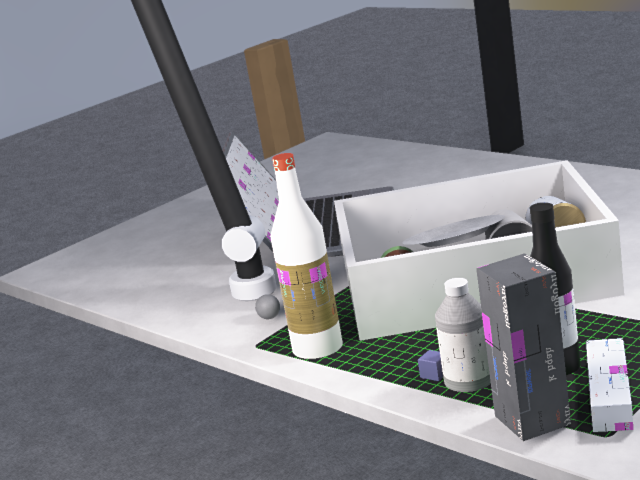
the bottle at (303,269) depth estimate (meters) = 1.70
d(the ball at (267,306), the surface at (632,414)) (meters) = 0.65
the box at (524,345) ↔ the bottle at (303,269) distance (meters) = 0.40
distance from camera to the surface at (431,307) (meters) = 1.77
